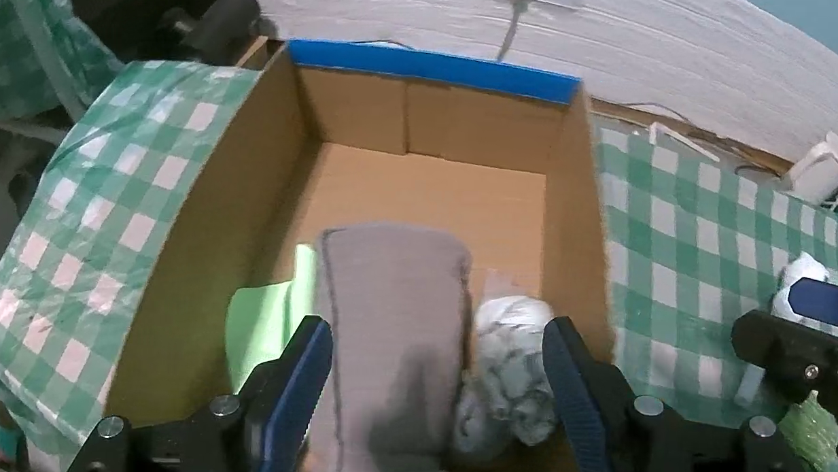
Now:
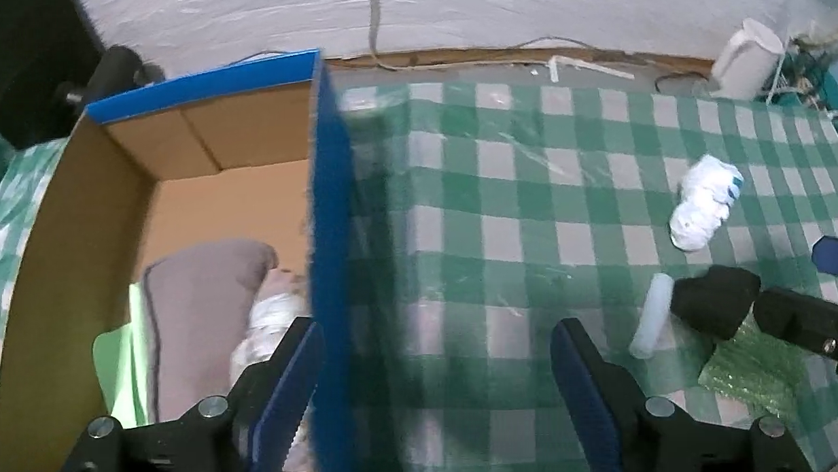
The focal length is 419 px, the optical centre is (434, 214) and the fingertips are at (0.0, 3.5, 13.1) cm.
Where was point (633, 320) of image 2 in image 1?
[740, 374]
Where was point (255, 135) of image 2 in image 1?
[468, 131]
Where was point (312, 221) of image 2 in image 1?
[606, 241]
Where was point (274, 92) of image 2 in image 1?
[517, 101]
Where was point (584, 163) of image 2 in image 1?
[721, 236]
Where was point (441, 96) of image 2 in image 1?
[626, 147]
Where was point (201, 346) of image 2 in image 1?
[405, 329]
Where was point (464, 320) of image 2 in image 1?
[636, 348]
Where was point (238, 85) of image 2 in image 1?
[473, 80]
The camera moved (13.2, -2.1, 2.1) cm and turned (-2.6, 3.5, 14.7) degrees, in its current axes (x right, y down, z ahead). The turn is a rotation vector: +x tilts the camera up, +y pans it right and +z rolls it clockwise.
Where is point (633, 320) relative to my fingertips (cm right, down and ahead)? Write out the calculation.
Same point in image 1: (740, 374)
Lens distortion: too large to triangulate
Depth ≈ 28.0 cm
Right of the camera ≈ 14.8 cm
Down from the camera ≈ 7.9 cm
Offset = (right, down, depth) − fingertips = (14.8, 7.9, 28.0) − (0.0, 3.5, 13.1) = (14.8, 4.4, 14.9) cm
Would closing now pinch that exact spot? no
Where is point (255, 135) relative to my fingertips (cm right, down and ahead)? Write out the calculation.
Same point in image 1: (468, 131)
Lens distortion: too large to triangulate
Depth ≈ 31.1 cm
Right of the camera ≈ -14.5 cm
Down from the camera ≈ -6.4 cm
Offset = (right, down, depth) − fingertips = (-14.5, -6.4, 31.1) − (0.0, 3.5, 13.1) = (-14.5, -9.9, 18.0) cm
Would closing now pinch that exact spot? no
